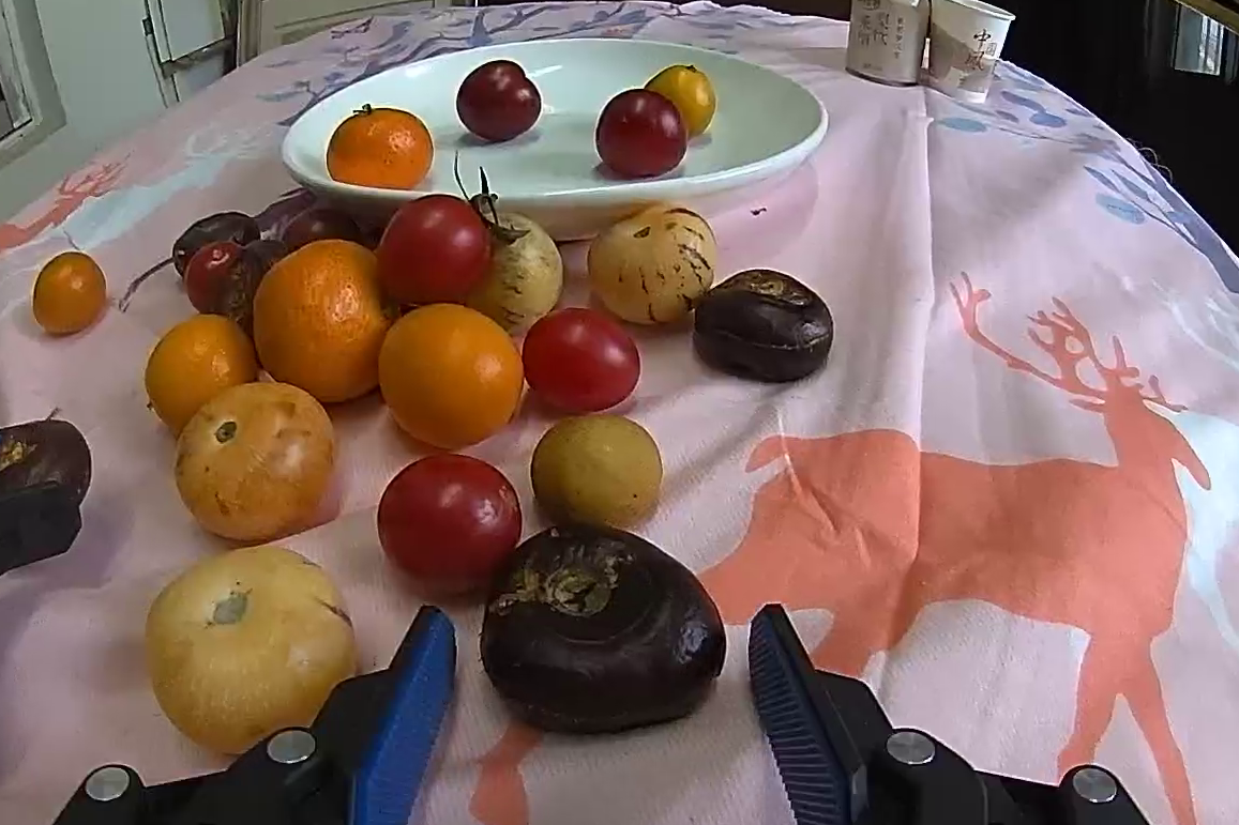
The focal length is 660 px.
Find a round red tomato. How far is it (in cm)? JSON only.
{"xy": [579, 358], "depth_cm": 16.6}
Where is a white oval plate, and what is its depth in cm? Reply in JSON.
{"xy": [549, 176], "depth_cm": 27.2}
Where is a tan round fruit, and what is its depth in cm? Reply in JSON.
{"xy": [253, 643], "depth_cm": 9.9}
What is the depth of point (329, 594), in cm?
11.3
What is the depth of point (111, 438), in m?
0.18
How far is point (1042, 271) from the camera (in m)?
0.23
